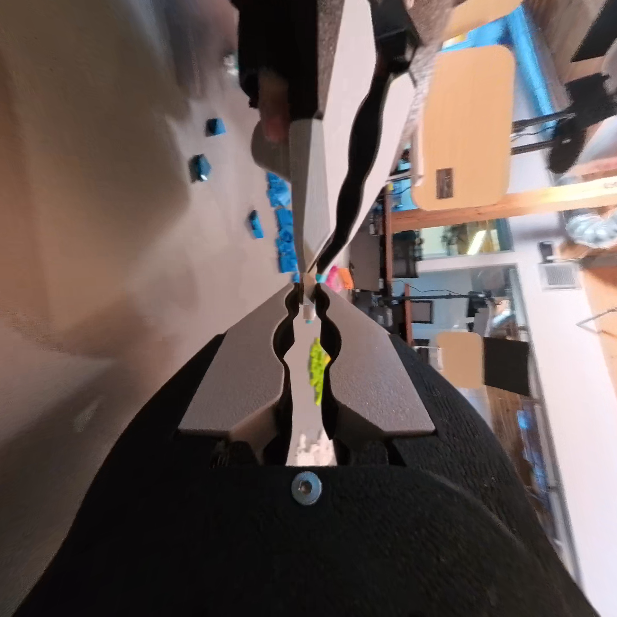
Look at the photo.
Prompt: i need the depth for the spot at pixel (587, 99)
[meters] Digits only.
Response: 0.69

Prompt: Depth of the spot at pixel (450, 241) minus depth of the spot at pixel (378, 42) (meters)? Digits only.
Response: 4.20

Prompt: Looking at this photo, what's the depth of the spot at pixel (112, 511) (meters)? Digits only.
Response: 0.05

